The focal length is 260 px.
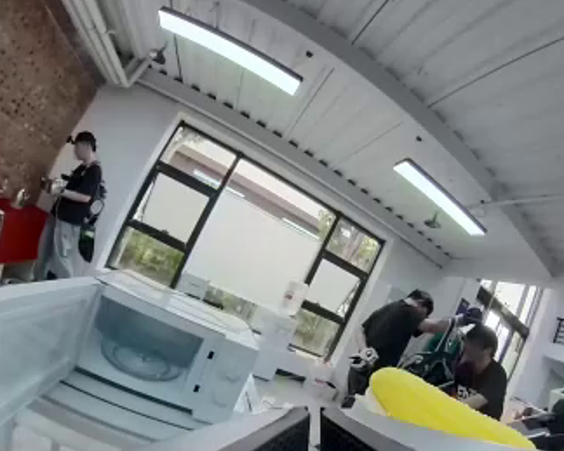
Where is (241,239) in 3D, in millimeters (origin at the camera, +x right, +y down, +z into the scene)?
(-585, 191, 3786)

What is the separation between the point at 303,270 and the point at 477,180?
2.67m

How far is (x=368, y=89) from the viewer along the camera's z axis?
182.9 centimetres

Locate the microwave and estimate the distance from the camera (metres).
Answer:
[152,336], 0.785 metres

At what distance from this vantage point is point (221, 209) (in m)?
3.76

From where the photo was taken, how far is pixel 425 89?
174.3 cm

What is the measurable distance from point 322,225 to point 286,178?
90.2 centimetres

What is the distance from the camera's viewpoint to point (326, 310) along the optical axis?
13.069ft

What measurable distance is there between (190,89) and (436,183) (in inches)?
125.54

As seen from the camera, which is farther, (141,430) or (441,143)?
(441,143)

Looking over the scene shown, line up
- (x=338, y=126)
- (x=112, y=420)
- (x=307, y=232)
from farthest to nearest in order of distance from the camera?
(x=307, y=232) → (x=338, y=126) → (x=112, y=420)

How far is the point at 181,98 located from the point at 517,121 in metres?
3.61

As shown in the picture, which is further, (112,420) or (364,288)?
(364,288)

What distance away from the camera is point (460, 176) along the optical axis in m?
2.30

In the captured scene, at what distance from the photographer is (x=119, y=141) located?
126.01 inches

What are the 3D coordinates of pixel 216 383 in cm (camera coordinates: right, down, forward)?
(-17.5, 38.8, 58.0)

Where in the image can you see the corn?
[449,410]

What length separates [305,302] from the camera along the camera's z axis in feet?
12.89

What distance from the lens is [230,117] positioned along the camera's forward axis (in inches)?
137.44
